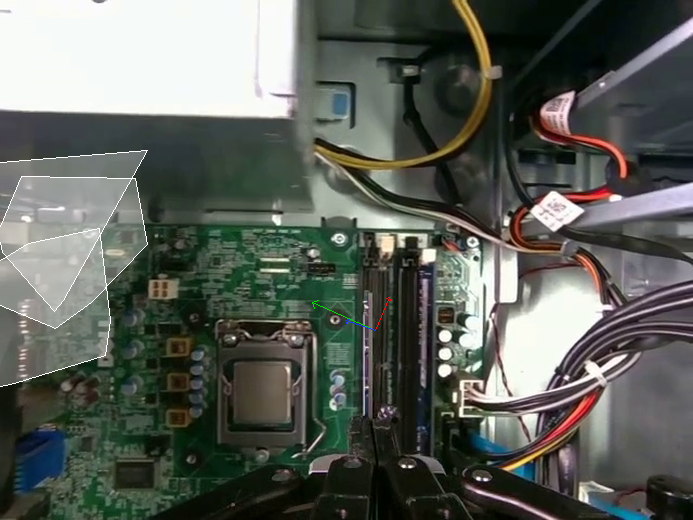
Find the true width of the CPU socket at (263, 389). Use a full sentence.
The breadth of the CPU socket at (263, 389) is about 4.6 cm.

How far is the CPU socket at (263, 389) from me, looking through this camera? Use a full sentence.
The camera sees the CPU socket at (263, 389) at a depth of 22.3 cm.

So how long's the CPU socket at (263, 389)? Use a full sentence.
Measured end to end, the CPU socket at (263, 389) is approximately 6.5 cm.

